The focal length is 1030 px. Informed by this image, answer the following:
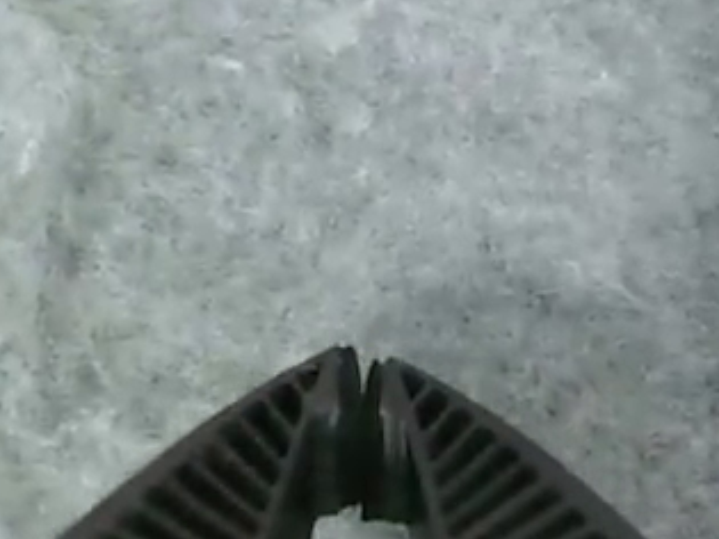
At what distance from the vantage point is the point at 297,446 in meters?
0.114

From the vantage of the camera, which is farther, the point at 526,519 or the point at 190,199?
the point at 190,199

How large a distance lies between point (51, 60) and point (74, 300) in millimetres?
39

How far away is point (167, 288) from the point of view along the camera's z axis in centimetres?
16.3

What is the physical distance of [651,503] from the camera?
0.522 ft

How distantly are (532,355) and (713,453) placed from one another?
0.032 m

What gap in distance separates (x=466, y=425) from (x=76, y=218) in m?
0.077

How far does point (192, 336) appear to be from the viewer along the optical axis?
162mm

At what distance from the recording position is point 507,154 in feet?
0.549

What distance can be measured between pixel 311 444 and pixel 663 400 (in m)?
0.068

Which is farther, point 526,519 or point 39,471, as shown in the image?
point 39,471

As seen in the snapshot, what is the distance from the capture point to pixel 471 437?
0.115 metres

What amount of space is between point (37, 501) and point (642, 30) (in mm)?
122

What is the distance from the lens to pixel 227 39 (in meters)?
0.170

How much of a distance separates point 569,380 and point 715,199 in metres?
0.039

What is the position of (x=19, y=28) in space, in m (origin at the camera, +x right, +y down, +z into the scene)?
(-0.055, -0.039, 0.169)

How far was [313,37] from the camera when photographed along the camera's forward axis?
0.558 ft

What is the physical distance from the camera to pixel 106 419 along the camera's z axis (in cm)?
15.9

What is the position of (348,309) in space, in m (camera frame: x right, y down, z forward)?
(-0.002, 0.006, 0.163)

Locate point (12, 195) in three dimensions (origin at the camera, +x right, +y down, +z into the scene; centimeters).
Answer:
(-5.4, -1.2, 16.4)

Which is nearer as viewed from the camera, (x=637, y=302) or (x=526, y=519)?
(x=526, y=519)
